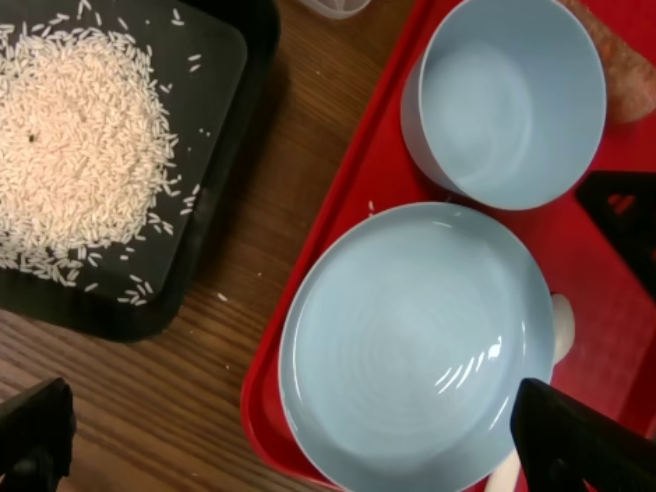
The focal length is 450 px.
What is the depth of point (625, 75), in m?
0.277
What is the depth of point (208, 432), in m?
0.268
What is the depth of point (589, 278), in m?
0.321
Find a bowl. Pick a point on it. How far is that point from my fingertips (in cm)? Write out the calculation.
Where the fingertips would meet: pixel (292, 402), depth ~ 9.5 cm
Bowl: pixel (505, 87), depth ~ 29.1 cm
Forward = object depth - fingertip depth = 29.1 - 9.5 = 19.6 cm
Right of the fingertips ~ 13.6 cm
Down from the fingertips ~ -13.4 cm
Total distance = sqrt(forward**2 + right**2 + down**2) = sqrt(19.6**2 + 13.6**2 + (-13.4)**2) = 27.4 cm
